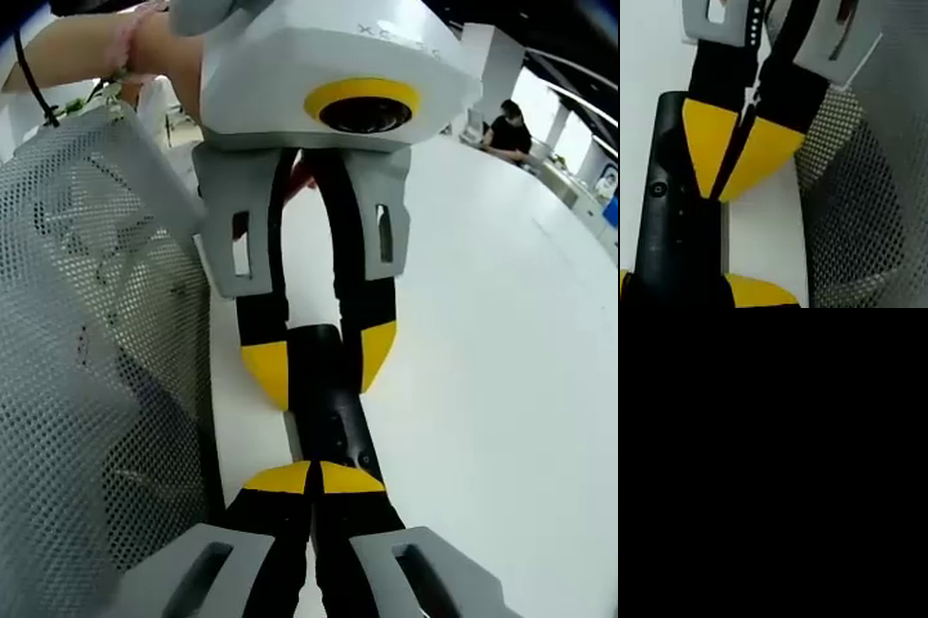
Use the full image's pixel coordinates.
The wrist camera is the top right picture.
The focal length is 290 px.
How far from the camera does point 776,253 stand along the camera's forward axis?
0.471ft

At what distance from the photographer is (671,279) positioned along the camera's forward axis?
10.2 centimetres

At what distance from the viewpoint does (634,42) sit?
0.204m

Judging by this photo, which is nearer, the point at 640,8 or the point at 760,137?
the point at 760,137

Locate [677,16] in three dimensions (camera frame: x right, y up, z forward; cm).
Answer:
(-8.3, 12.7, 23.6)

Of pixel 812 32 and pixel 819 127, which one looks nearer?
pixel 812 32

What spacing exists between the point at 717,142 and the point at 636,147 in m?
0.074

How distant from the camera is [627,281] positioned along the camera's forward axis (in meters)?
0.088

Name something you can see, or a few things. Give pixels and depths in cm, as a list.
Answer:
- long black remote (668, 229): 12.1 cm

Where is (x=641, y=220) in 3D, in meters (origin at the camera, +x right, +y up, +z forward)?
(-0.060, -0.032, 0.124)

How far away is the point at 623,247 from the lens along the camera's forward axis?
0.123 metres

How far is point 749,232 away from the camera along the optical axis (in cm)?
14.6

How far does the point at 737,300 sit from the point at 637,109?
134 mm

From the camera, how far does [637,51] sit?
0.198 meters

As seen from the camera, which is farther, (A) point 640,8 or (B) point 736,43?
(A) point 640,8

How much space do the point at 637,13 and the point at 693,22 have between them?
7.66 inches

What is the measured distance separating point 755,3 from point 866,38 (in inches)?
1.53

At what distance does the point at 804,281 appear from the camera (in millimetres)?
139
